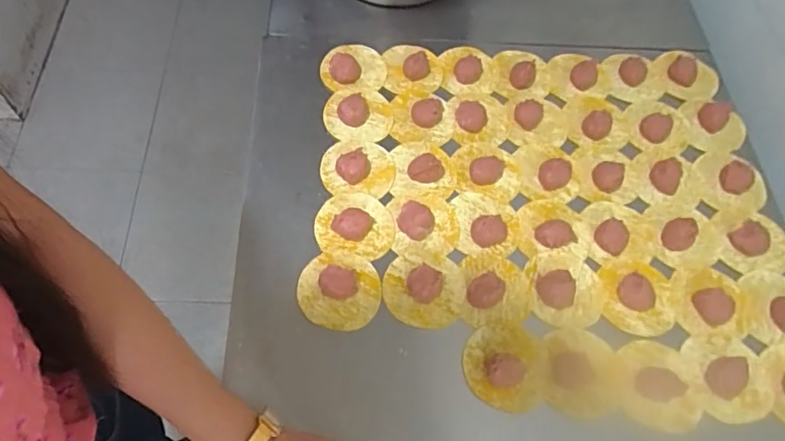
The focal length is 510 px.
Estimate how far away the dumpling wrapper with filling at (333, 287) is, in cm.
50.6
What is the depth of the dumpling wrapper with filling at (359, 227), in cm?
53.9
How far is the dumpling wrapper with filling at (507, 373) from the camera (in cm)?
47.6
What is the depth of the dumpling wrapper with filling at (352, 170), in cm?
57.0
